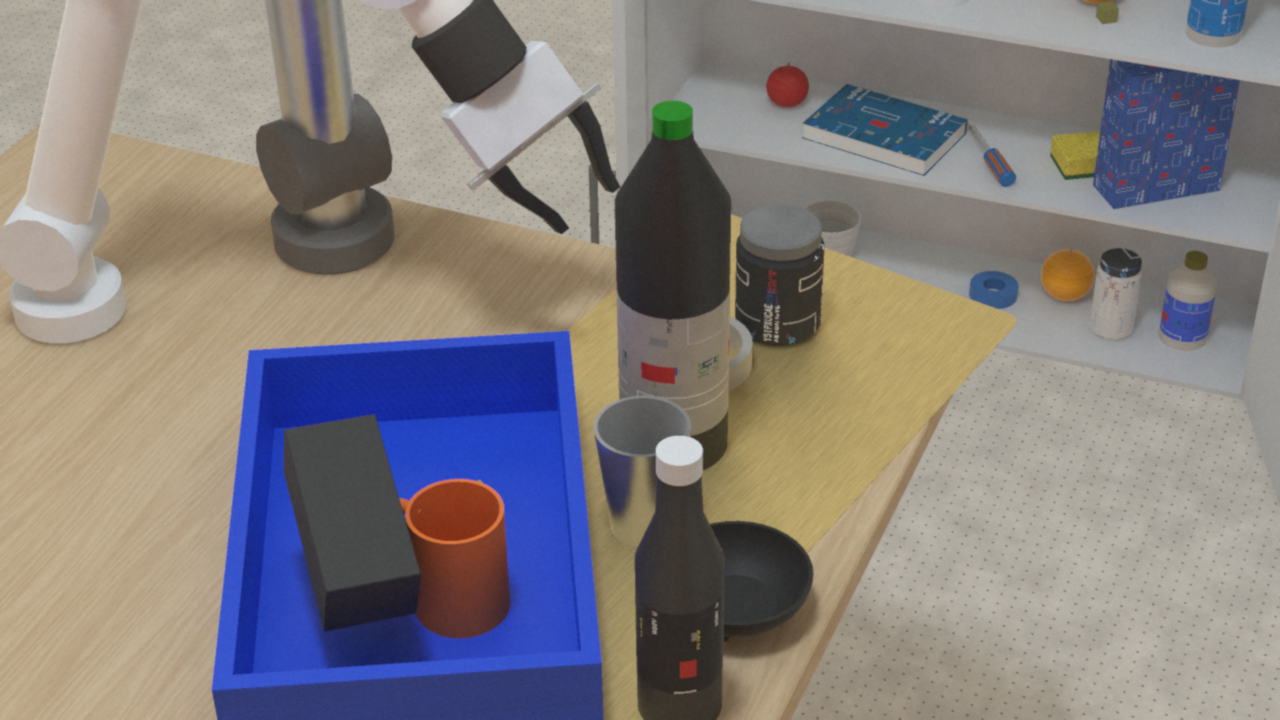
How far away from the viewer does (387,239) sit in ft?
6.316

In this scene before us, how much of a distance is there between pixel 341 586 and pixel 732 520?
1.134ft

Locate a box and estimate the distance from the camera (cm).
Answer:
(350, 522), 145.5 cm

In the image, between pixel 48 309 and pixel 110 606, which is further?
pixel 48 309

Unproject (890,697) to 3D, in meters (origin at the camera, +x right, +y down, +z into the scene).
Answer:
(0.290, 0.391, 2.419)

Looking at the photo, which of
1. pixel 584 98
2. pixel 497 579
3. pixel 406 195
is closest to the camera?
pixel 497 579

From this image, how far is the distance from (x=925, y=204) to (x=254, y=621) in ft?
5.890

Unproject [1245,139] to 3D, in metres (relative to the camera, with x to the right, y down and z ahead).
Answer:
(0.833, -0.303, 2.872)

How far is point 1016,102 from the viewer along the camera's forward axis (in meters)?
2.967

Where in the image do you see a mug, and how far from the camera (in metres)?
(462, 568), 1.485 metres

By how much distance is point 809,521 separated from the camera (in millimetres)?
1628

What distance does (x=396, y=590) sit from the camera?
4.747ft

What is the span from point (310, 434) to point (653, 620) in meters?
0.290

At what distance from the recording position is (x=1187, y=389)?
113.12 inches

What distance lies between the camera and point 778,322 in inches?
70.45

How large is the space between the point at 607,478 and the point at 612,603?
9.4 cm

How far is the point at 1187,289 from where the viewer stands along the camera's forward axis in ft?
9.434

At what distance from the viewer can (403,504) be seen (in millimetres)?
1522

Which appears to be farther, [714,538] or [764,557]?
[764,557]
